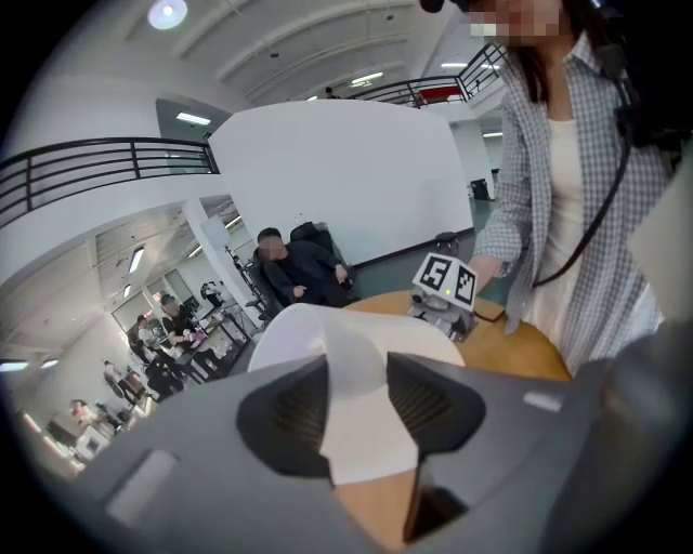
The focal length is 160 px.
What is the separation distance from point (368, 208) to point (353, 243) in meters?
0.639

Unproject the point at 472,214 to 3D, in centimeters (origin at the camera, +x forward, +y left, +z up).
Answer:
(308.0, -272.8, 138.6)

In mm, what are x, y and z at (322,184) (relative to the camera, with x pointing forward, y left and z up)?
(2285, 460, 1402)

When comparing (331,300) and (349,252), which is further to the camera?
(349,252)

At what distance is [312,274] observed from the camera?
145.6 cm

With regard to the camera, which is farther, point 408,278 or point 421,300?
point 408,278

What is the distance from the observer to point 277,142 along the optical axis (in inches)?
77.75

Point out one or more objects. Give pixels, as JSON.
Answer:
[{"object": "shade", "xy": [356, 356]}]

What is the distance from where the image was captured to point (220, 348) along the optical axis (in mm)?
1883

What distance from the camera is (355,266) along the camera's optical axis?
9.549 ft

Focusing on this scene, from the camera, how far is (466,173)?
3673 millimetres

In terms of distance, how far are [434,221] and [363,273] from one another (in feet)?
4.856

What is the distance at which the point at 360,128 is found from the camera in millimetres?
1867

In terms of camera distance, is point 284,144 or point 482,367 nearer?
point 482,367

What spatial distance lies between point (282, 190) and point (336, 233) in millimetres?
1135

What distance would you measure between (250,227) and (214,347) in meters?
2.099

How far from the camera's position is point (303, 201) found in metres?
2.418

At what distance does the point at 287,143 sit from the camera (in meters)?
1.988
